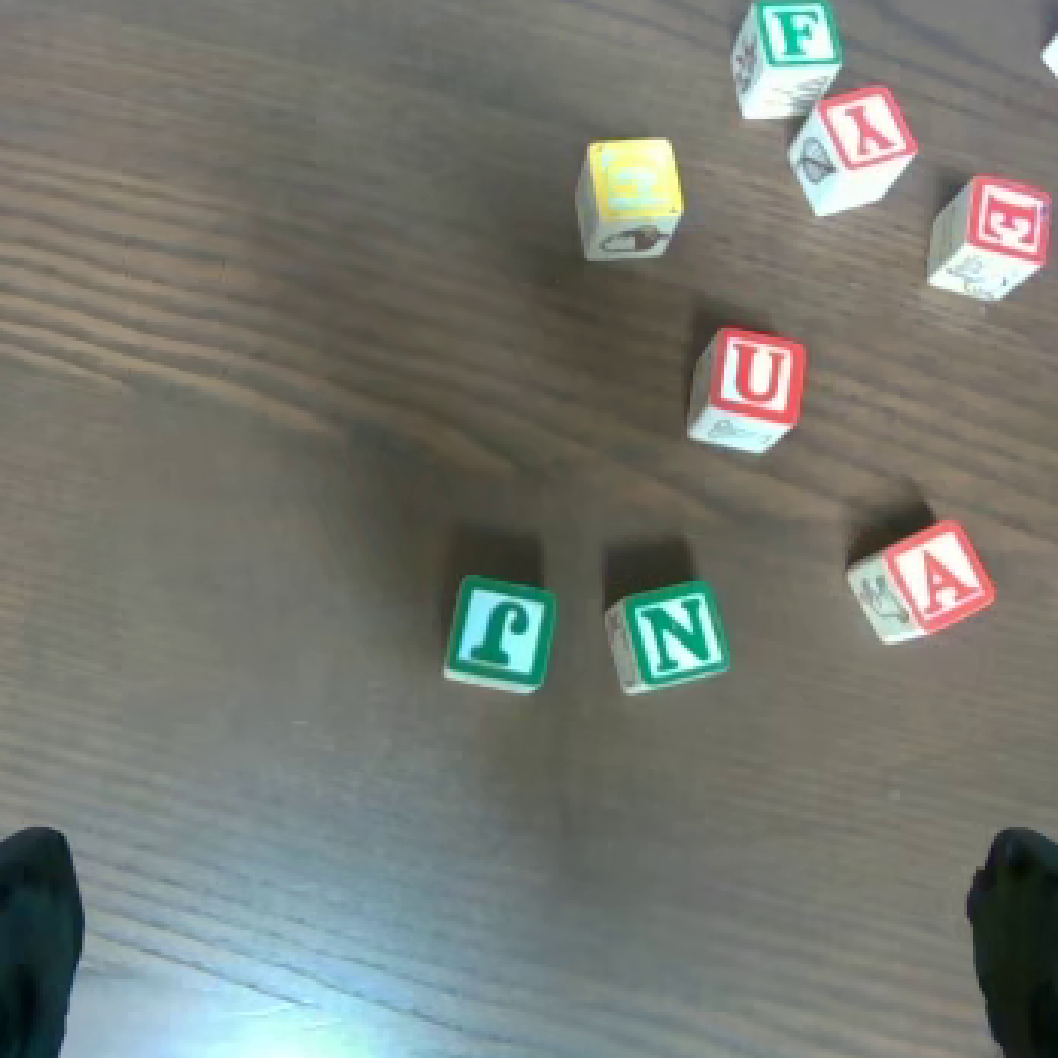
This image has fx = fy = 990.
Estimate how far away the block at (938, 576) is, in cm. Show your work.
Real span: about 4.0 cm
Opposite edges: (867, 613), (978, 557)
Span in pixels = sqrt((978 - 867)^2 + (613 - 557)^2) = 124 px
Depth = focal length * real span / span in pixels = 990 * 4.0 / 124 = 31.9 cm
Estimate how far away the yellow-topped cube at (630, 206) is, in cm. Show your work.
Real span: about 4.0 cm
Opposite edges: (630, 141), (630, 256)
Span in pixels = 256 - 141 = 115 px
Depth = focal length * real span / span in pixels = 990 * 4.0 / 115 = 34.4 cm
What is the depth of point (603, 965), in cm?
31.4
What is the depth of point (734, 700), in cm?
33.7
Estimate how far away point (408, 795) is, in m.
0.320
